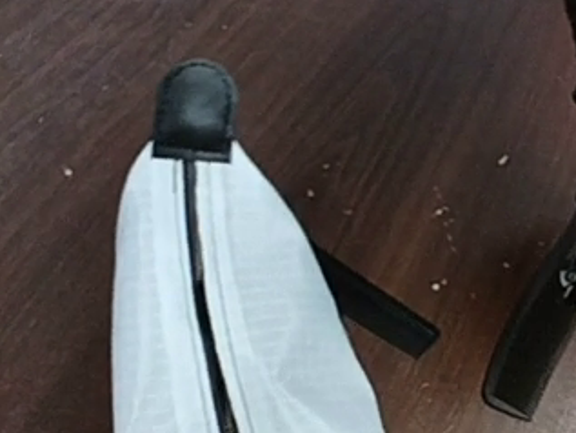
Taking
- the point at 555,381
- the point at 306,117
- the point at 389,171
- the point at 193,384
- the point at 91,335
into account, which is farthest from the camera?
the point at 306,117

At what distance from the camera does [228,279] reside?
0.226m

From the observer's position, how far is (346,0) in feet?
1.499

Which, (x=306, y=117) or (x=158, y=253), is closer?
(x=158, y=253)

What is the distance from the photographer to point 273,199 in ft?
0.791

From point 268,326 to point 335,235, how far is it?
12.7cm

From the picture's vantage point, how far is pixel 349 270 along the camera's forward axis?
327 mm

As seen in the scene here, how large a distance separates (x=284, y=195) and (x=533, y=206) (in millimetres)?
150

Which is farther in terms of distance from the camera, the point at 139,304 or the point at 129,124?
the point at 129,124

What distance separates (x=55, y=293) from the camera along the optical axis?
1.054ft

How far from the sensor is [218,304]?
0.220 m

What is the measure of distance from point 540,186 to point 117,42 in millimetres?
315

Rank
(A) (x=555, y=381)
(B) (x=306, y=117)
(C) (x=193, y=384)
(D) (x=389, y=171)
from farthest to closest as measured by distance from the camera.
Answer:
(B) (x=306, y=117) > (D) (x=389, y=171) > (A) (x=555, y=381) > (C) (x=193, y=384)

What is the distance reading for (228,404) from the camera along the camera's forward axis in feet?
0.674

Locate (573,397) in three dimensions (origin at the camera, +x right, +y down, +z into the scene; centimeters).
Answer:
(14.5, 9.6, 28.3)

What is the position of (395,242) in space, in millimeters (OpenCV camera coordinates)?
(60, 15, 337)

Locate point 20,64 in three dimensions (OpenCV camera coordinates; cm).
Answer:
(-20.3, -10.9, 42.3)

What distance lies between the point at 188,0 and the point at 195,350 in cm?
33.2

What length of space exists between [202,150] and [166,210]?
2.6 centimetres

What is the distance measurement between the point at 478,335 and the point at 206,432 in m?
0.167

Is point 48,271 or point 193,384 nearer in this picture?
point 193,384

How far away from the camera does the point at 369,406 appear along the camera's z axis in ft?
0.756

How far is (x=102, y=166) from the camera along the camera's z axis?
1.210 ft
